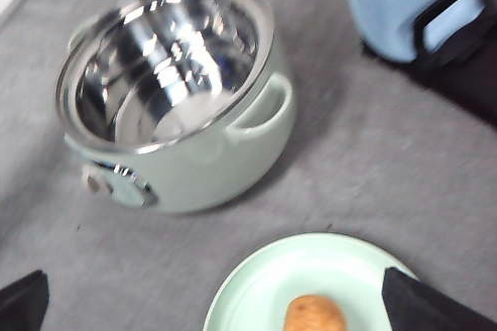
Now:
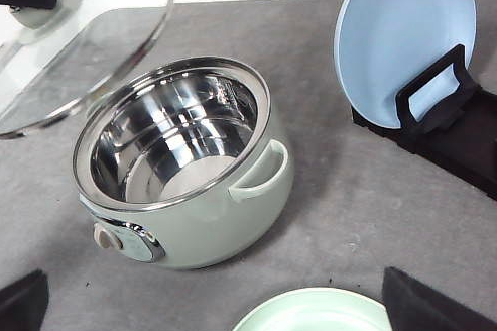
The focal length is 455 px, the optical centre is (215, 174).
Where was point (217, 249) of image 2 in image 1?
[211, 194]
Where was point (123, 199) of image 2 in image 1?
[113, 139]
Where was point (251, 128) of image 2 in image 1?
[251, 60]
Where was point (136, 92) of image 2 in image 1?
[124, 18]
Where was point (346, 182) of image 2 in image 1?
[351, 120]
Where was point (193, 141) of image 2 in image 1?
[186, 75]
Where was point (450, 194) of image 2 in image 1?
[463, 134]
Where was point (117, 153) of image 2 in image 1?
[105, 89]
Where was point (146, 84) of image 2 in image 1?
[135, 9]
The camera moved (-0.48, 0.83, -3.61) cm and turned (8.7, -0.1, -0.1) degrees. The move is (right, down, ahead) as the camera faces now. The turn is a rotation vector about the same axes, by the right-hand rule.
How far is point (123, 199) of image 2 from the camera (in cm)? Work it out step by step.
Match in image 1: (113, 139)
Lens distortion: small
Corrected for the turn = (113, 139) rotated by (-8.7, 0.1, 0.1) degrees = (114, 208)
Disparity in x = 114 - 123 = -9 px, too small to triangulate
Estimated depth ≈ 55.1 cm
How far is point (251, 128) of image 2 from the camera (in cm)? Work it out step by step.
Match in image 1: (251, 60)
Lens distortion: small
Corrected for the turn = (251, 60) rotated by (-8.7, 0.1, 0.1) degrees = (251, 131)
Disparity in y = 131 - 128 = 3 px, too small to triangulate
Estimated depth ≈ 55.9 cm
